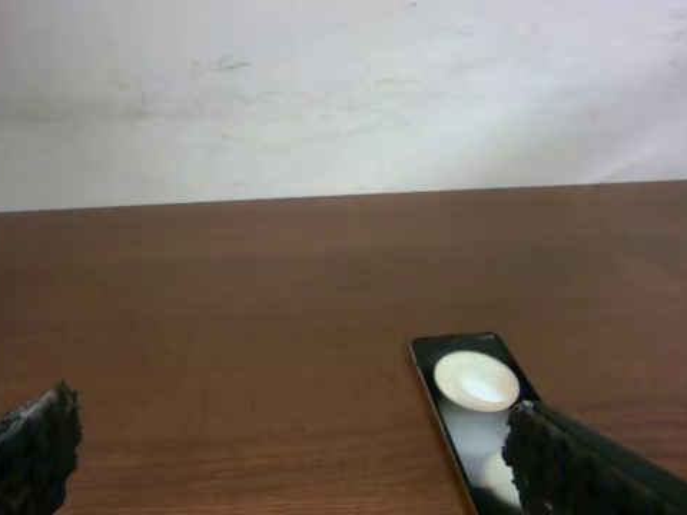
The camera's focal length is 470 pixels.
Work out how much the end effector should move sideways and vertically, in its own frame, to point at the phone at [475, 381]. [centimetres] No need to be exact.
12 centimetres right and 15 centimetres down
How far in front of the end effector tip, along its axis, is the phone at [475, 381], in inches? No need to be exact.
7 inches
